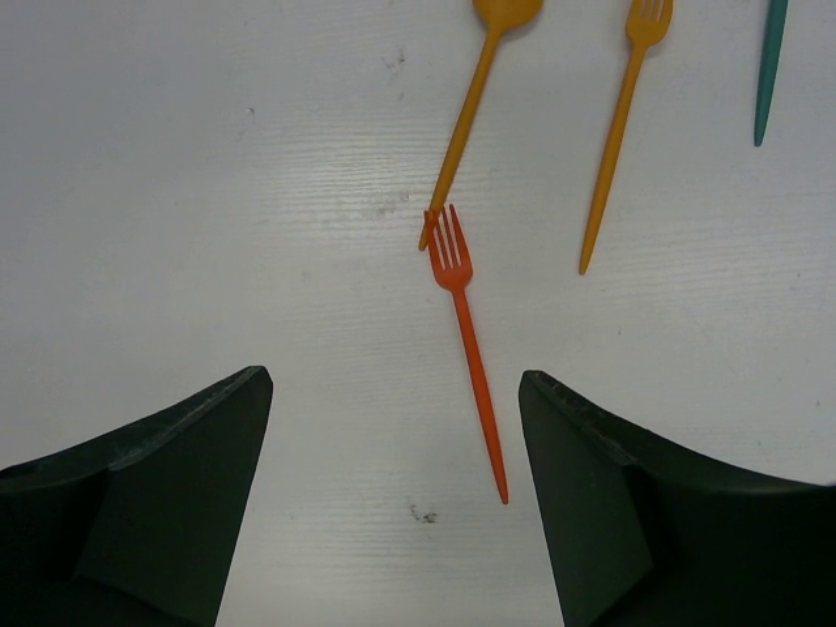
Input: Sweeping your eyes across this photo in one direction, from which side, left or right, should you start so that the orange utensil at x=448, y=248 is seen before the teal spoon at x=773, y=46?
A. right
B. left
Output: B
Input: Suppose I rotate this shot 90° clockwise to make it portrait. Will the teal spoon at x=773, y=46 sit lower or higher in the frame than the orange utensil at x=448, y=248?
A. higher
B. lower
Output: B
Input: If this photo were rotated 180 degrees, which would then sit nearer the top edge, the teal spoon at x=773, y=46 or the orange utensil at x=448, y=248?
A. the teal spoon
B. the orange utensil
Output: B
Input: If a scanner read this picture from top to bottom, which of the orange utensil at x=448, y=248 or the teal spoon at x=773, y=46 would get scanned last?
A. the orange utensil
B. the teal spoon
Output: A
